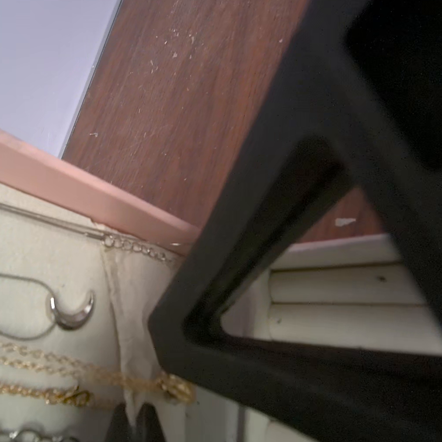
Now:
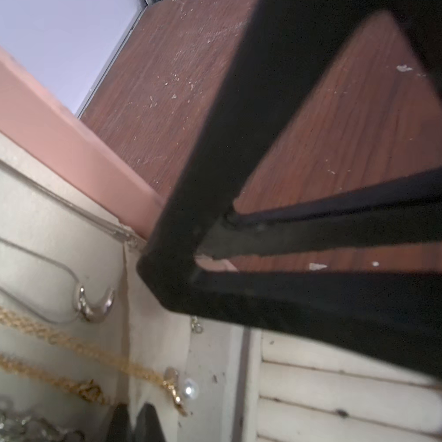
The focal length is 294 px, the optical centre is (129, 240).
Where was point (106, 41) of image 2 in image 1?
[101, 9]
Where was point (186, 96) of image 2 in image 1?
[187, 52]
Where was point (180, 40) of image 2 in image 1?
out of view
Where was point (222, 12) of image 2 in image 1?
out of view
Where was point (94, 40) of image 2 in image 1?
[88, 12]
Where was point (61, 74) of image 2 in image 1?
[61, 58]
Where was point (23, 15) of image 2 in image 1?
[12, 6]
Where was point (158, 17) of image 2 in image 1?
out of view
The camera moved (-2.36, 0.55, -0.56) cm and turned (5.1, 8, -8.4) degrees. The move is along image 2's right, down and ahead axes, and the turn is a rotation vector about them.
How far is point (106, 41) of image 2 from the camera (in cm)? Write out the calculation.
In image 1: (101, 9)
Lens distortion: small, but non-square pixels can throw off triangulation
Depth ≈ 47.8 cm
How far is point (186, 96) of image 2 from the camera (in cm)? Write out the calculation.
In image 1: (187, 52)
Lens distortion: small, but non-square pixels can throw off triangulation
Depth ≈ 32.4 cm
